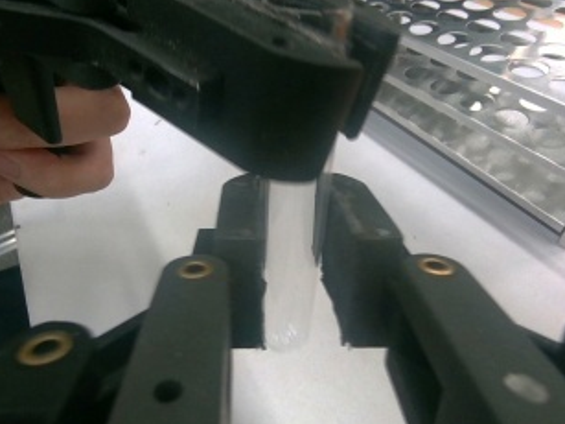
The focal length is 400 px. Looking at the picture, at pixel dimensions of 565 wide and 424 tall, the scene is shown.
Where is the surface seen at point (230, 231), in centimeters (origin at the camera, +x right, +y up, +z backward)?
(-1.0, -0.4, -7.8)

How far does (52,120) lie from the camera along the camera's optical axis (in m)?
0.107

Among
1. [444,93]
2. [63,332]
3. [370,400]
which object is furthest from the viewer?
[444,93]

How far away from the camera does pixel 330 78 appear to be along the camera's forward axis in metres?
0.058

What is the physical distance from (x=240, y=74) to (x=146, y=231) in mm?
214

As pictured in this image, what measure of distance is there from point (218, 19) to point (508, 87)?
0.638ft

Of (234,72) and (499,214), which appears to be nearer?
(234,72)

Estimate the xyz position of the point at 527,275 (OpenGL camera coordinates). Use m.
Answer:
(0.126, -0.033, -0.211)

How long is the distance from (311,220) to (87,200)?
0.246 metres

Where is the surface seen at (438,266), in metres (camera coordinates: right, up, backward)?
(0.029, -0.010, -0.075)

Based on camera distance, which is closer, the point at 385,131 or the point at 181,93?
the point at 181,93

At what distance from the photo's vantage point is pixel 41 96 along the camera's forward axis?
102 millimetres

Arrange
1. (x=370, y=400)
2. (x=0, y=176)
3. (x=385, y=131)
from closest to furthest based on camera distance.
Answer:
(x=0, y=176)
(x=370, y=400)
(x=385, y=131)

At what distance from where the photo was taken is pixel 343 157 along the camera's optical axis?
0.947ft

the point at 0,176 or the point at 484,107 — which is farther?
the point at 484,107

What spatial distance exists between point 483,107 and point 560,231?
79 mm

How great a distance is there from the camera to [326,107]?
62 mm

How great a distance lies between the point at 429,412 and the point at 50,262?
249mm

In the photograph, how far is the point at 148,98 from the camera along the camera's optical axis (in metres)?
0.074

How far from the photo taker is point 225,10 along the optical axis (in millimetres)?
62

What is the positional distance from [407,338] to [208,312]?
3.7 centimetres

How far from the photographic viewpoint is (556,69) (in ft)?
0.675

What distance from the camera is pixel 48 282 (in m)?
0.235
